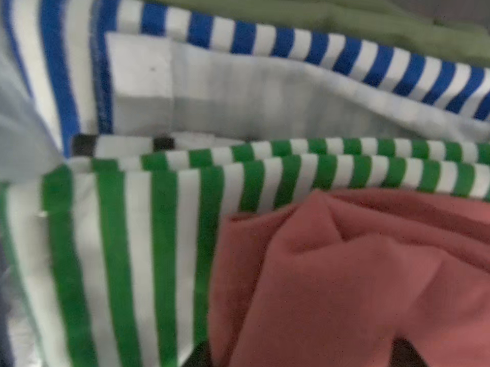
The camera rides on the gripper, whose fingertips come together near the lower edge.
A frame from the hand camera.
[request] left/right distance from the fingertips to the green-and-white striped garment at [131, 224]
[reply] Left by 3.3 cm.
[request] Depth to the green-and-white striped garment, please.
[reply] About 7.1 cm.
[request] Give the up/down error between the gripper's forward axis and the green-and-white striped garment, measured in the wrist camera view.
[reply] Up by 4.6 cm.
